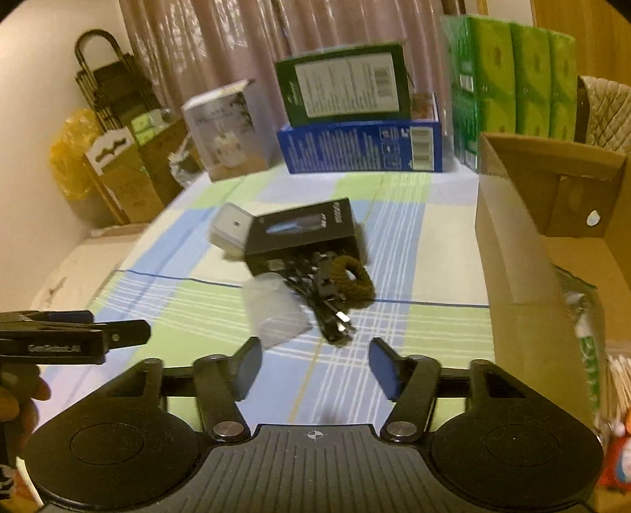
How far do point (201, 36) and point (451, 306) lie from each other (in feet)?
5.765

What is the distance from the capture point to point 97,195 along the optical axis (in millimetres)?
1289

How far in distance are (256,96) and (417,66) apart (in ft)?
3.251

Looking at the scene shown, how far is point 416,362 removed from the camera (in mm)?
90

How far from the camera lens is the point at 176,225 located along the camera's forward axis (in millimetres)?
496

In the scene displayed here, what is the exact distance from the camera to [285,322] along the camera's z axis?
288 millimetres

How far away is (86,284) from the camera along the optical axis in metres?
0.964

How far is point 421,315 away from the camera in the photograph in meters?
0.264

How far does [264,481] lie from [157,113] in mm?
1605

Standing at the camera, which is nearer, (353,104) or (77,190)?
(353,104)

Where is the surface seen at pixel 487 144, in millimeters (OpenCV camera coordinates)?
(159, -119, 220)

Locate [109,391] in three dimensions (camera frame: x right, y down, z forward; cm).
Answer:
(-5.7, 3.3, 6.3)

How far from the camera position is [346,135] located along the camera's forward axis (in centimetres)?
43.9

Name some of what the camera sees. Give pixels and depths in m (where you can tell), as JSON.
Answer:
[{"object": "black carton", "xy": [301, 233], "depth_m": 0.319}, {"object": "brown hair tie", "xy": [350, 276]}, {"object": "black cable", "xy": [331, 308]}, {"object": "open cardboard box", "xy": [512, 252], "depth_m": 0.172}, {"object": "clear plastic case", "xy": [275, 311]}]

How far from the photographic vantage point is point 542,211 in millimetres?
267

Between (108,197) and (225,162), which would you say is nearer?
(225,162)

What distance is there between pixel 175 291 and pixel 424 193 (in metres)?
0.377

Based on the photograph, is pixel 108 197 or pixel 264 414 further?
pixel 108 197
